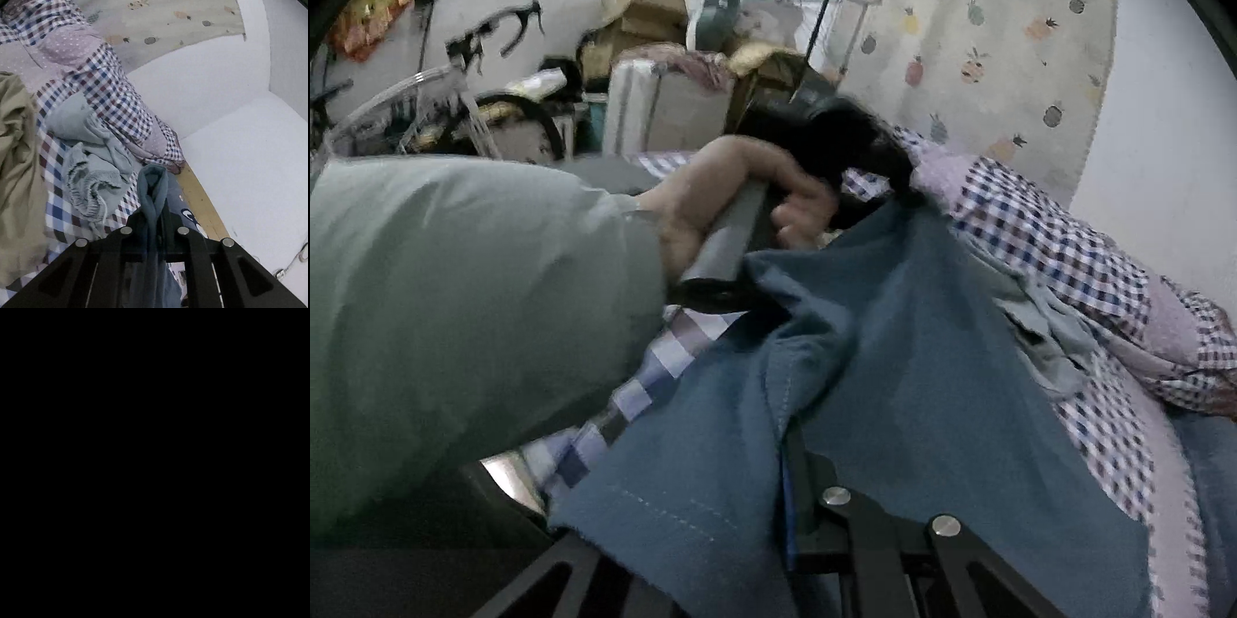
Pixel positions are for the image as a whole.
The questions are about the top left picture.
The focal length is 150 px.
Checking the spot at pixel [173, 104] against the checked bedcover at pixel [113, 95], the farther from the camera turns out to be the spot at pixel [173, 104].
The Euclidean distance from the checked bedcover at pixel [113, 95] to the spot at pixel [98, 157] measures 0.41m.
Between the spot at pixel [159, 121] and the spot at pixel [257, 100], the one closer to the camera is the spot at pixel [159, 121].
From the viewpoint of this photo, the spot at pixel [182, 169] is 1.45m away.
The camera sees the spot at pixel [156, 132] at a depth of 1.05m.
